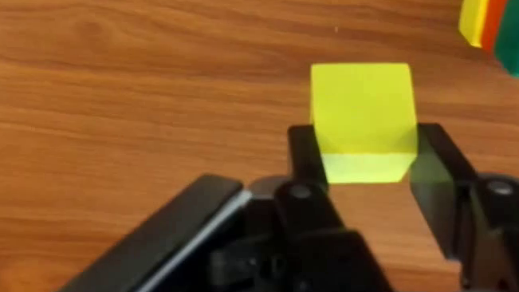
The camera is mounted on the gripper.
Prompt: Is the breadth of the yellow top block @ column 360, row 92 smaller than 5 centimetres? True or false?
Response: True

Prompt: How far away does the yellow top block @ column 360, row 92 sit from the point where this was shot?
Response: 16.5 centimetres

